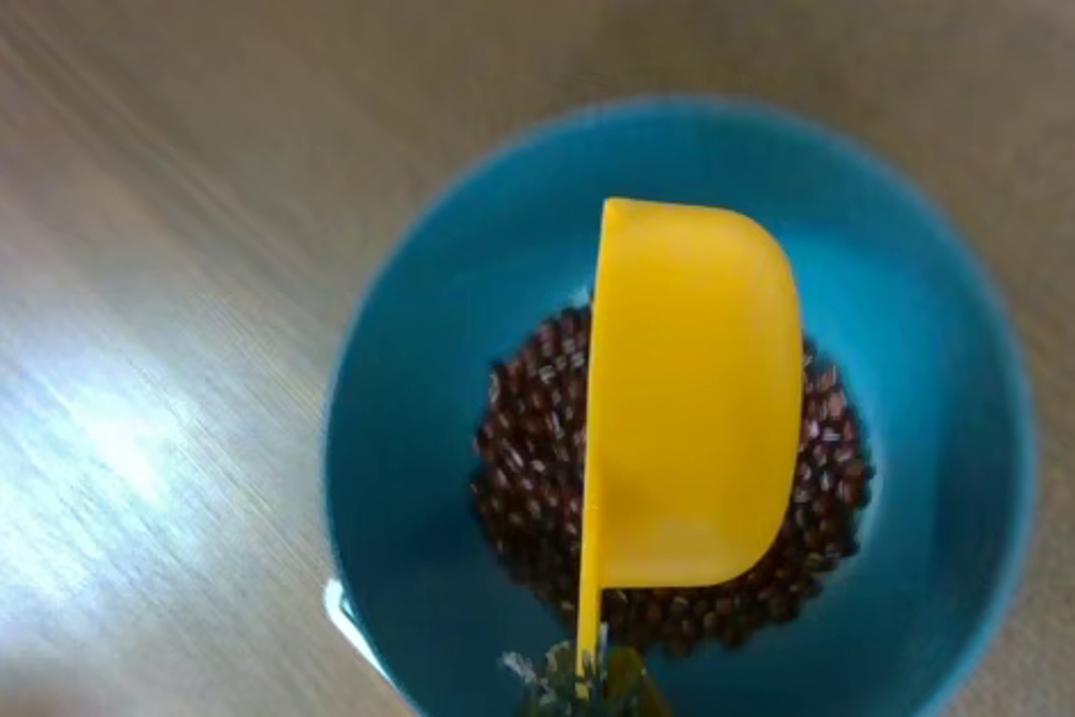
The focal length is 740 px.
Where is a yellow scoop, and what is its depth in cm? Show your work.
Position in the image: (694, 309)
Edge pixels: (685, 585), (702, 209)
Span in the image = √((702 - 685)² + (585 - 209)²) = 376 px
Real span ≈ 5.7 cm
Distance from the camera = focal length × real span / span in the image = 740 × 5.7 / 376 = 11.2 cm
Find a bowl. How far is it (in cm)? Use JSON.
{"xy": [797, 706], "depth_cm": 18.9}
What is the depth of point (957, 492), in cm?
18.1
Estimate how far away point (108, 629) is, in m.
0.332
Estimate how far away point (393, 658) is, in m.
0.186
